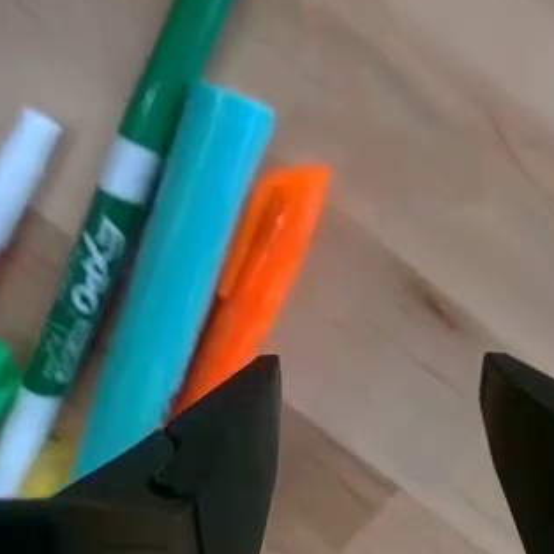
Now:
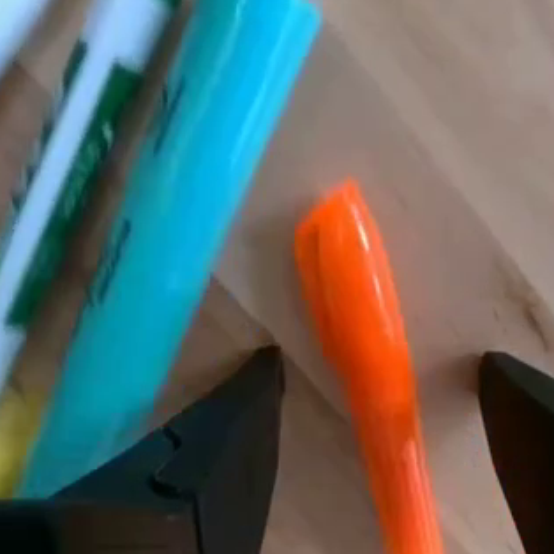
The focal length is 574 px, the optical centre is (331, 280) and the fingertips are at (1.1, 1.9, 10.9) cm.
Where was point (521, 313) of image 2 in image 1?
[423, 302]
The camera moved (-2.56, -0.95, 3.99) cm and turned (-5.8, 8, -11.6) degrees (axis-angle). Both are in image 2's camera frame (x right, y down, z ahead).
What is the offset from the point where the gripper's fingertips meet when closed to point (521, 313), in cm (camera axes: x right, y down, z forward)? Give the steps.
In image 1: (423, 302)
Lens distortion: small
Without the rotation = (423, 302) rotated by (5.8, -8, 11.6) degrees = (342, 254)
Shift in x = 342 - 521 = -179 px
Pixels from centre = 342 - 331 = 11 px
Depth = (focal length · move right - pixels from centre · move ahead) / shift = (574 · (-2.56) - 11 · 3.99) / (-179) = (-1469.44 - 43.89) / (-179) = -1513.33 / (-179) = 8.5 cm
Right of the camera = (x - centre x) · depth / focal length = (521 - 331) · 8.5 / 574 = 2.8 cm
Down from the camera = (y - centre y) · depth / focal length = (313 - 280) · 8.5 / 574 = 0.5 cm
From the fingertips = (right, down, depth) - fingertips = (2.8, 0.5, 8.5) - (1.1, 1.9, 10.9) = (1.7, -1.4, -2.4) cm
Between the fingers? no
